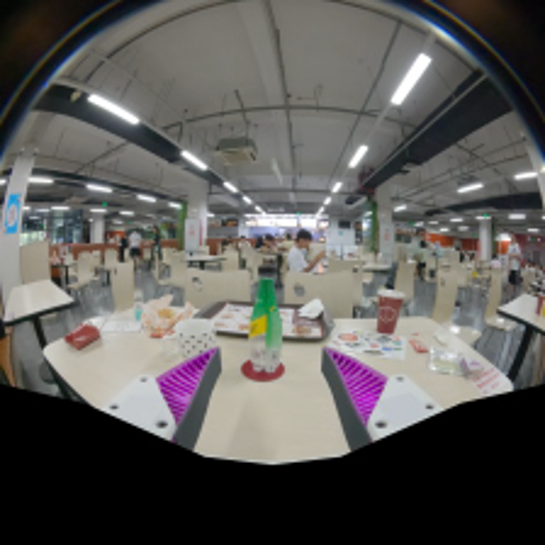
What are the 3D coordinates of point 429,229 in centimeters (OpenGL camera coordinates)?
(603.4, 160.6, -647.4)

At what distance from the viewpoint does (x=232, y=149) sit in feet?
12.235

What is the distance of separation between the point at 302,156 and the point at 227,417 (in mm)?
5970

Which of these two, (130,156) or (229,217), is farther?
(229,217)

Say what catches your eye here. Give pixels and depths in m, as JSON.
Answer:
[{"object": "pale table", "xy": [268, 419], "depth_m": 0.266}, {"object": "person", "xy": [300, 256], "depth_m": 2.782}, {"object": "red cup", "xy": [388, 312], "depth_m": 0.558}]

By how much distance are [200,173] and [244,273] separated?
519.6 centimetres

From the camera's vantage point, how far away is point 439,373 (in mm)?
315

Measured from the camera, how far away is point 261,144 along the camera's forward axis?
4649 millimetres

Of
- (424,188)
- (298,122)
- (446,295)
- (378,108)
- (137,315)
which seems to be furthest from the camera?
(424,188)

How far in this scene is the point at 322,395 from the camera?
32.4 cm

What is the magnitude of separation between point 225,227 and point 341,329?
7643mm

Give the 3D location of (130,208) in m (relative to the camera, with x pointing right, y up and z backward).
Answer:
(-5.587, 2.461, -6.593)

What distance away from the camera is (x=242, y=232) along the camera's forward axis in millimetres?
7762

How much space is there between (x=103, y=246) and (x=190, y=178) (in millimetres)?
3986

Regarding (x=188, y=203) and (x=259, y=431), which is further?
(x=188, y=203)

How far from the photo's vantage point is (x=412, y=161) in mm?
3399

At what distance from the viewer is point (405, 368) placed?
0.370 meters

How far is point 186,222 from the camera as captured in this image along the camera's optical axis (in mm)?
7000
